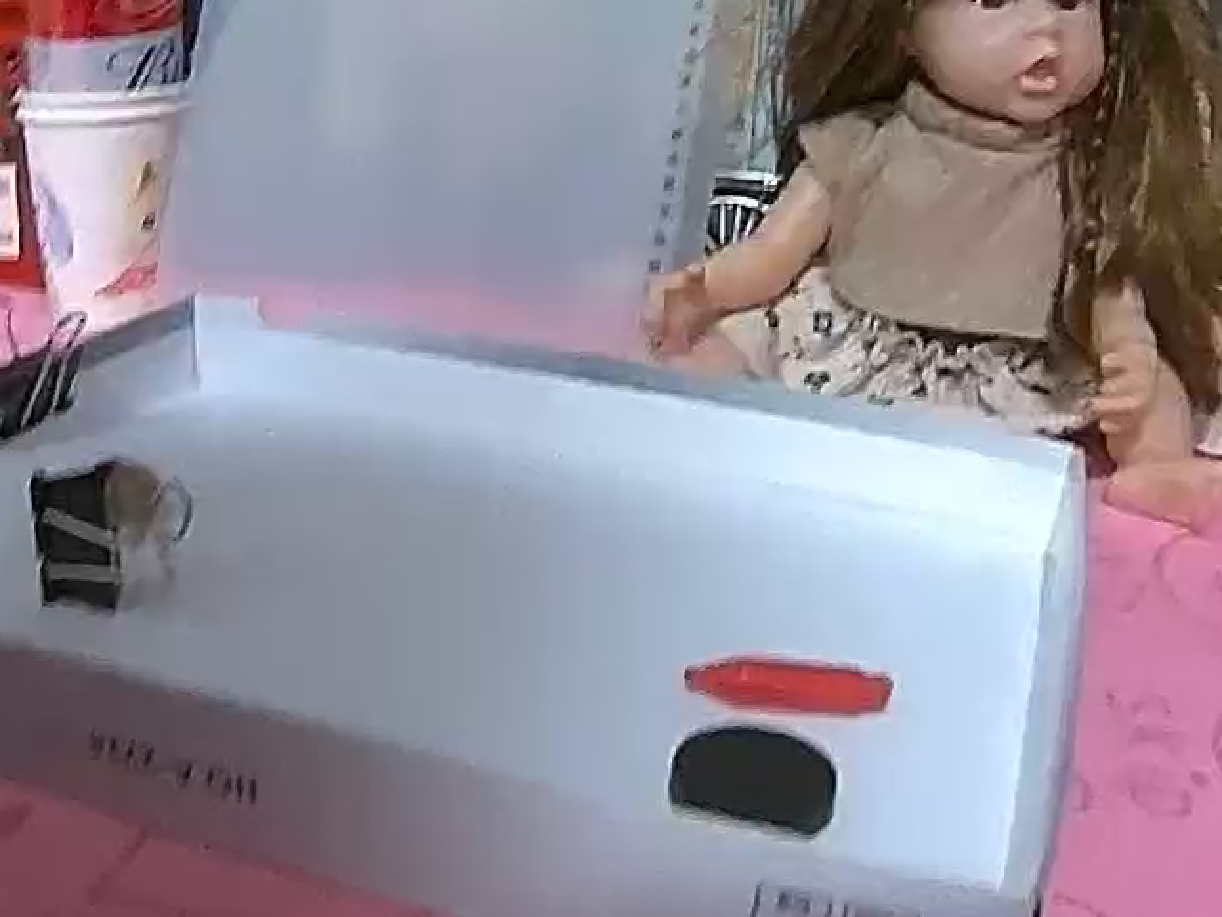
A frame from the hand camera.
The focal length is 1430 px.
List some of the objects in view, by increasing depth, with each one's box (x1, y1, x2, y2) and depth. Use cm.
black oval object: [668, 724, 838, 837]; 28.3 cm
red plastic object: [684, 657, 892, 716]; 31.4 cm
black binder clip: [29, 458, 193, 613]; 32.0 cm
white paper cup: [19, 90, 183, 329]; 51.7 cm

